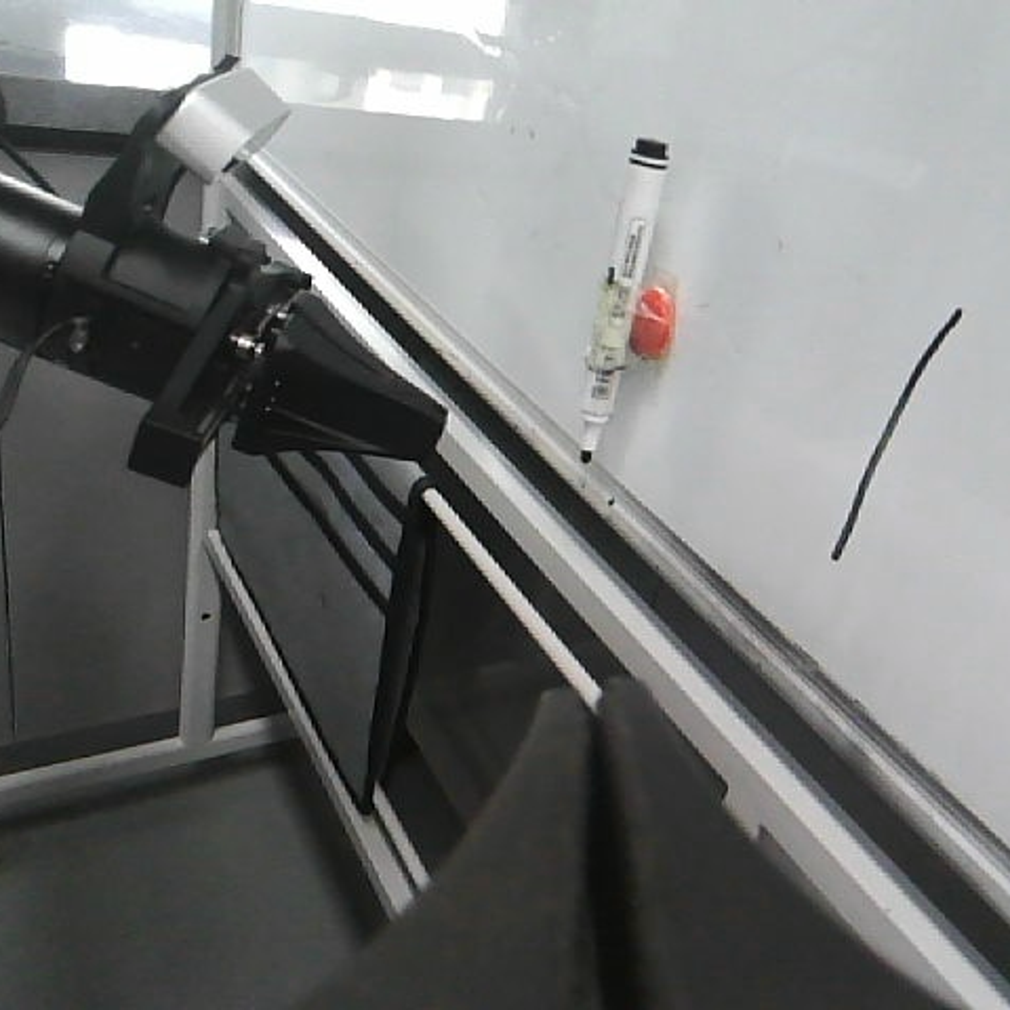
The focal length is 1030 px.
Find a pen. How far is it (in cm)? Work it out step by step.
Pixel: (636, 221)
Edge pixels: (585, 462), (652, 140)
Apparent size = sqrt((652 - 585)**2 + (462 - 140)**2) = 329 px
Actual size ~ 14.6 cm
Distance from the camera = focal length * actual size / apparent size = 1030 * 14.6 / 329 = 45.7 cm
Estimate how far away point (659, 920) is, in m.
0.07
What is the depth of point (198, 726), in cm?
129.2
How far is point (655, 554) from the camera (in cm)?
43.9
